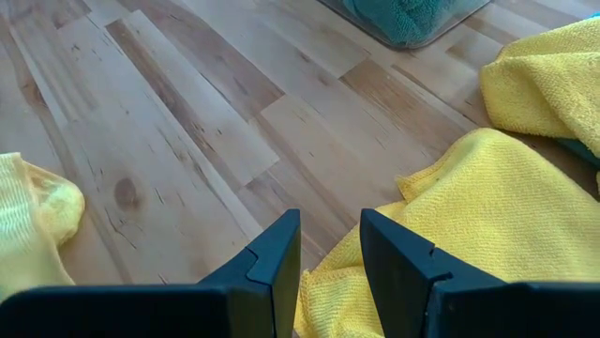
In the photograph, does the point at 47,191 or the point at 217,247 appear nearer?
the point at 217,247

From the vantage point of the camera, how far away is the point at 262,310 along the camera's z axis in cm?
5.1

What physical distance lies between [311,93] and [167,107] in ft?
0.432

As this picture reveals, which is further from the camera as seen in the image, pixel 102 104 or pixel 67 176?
pixel 102 104

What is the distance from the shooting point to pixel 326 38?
29.9 centimetres

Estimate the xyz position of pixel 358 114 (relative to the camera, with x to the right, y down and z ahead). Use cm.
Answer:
(4.4, -4.6, 25.1)

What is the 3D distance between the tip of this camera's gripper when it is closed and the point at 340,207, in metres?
0.106

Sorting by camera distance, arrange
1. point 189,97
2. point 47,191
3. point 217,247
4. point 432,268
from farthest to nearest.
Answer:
1. point 189,97
2. point 47,191
3. point 217,247
4. point 432,268

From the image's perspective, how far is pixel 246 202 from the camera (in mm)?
223

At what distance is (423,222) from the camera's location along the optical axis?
17.5 centimetres

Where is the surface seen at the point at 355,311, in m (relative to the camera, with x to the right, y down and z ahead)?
(0.029, 0.079, 0.170)

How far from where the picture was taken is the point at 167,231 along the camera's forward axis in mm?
218

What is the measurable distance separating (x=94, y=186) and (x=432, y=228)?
253mm

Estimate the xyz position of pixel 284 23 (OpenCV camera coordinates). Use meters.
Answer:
(-0.021, -0.154, 0.317)

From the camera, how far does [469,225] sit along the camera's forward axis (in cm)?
17.7

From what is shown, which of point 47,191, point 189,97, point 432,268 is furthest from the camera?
point 189,97

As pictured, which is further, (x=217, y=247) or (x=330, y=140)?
(x=330, y=140)

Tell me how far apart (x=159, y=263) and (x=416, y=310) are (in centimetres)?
19.1

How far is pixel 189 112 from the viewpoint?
270 mm

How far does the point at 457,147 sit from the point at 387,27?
13.4cm

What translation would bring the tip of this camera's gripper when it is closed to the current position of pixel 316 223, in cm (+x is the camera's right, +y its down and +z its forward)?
(-0.2, 1.8, 10.1)

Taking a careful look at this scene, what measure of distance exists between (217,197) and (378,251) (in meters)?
0.165

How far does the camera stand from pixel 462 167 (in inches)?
7.32

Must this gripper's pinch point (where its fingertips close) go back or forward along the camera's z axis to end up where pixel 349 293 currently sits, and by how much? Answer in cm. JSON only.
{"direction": "forward", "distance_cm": 6.6}

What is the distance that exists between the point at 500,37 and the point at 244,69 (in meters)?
0.239

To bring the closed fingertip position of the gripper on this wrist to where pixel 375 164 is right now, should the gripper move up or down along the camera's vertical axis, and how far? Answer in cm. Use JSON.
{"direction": "up", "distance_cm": 2.3}

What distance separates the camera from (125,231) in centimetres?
22.1
